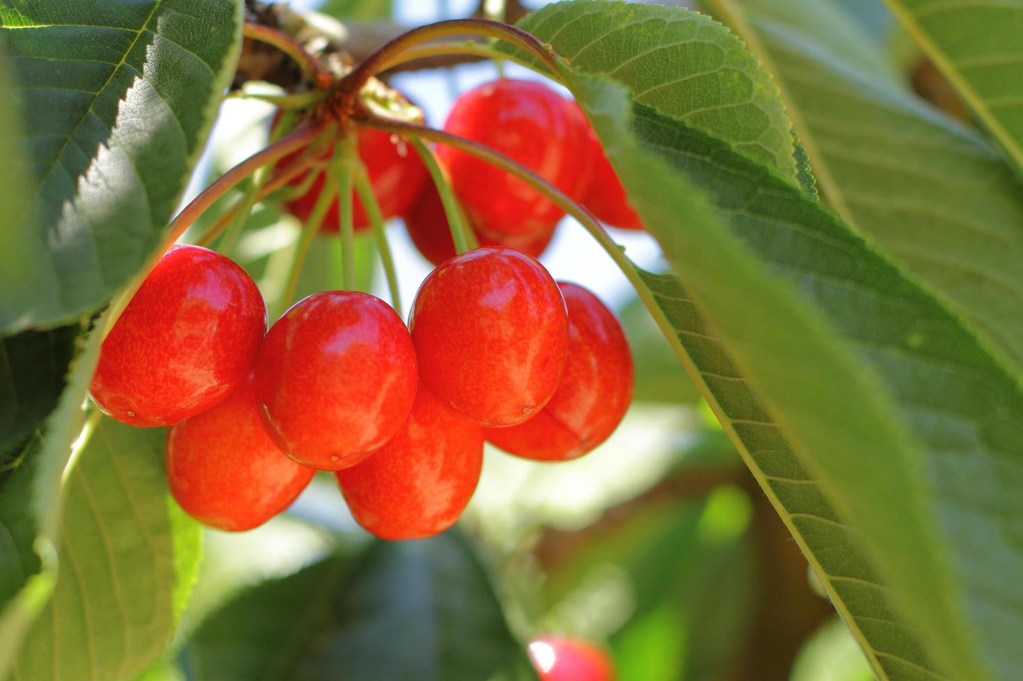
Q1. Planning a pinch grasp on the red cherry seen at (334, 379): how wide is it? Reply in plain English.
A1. Roughly 21 mm.

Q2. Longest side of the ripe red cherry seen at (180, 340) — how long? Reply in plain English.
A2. About 24 mm.

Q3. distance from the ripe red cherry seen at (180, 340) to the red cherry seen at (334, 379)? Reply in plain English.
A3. About 19 mm, straight-line.

